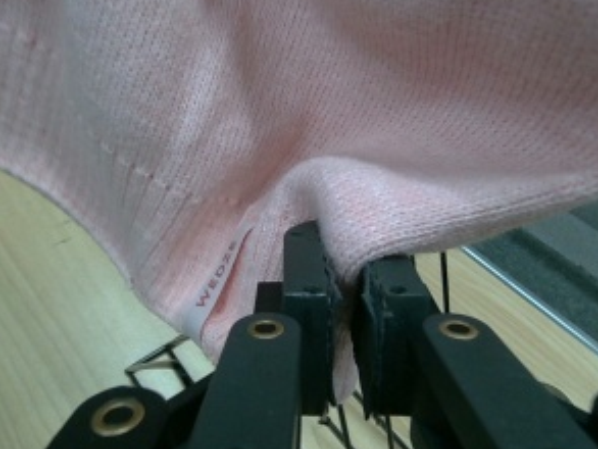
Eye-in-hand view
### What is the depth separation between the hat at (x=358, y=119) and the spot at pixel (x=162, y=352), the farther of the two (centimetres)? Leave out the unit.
23.1

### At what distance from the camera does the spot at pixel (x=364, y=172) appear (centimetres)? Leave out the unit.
9.7

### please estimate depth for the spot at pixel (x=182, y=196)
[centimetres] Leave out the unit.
13.1

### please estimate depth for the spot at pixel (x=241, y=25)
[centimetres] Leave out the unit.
11.7

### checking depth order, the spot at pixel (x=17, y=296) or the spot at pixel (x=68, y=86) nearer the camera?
spot at pixel (x=68, y=86)

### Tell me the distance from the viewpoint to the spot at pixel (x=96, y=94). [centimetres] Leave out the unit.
11.8

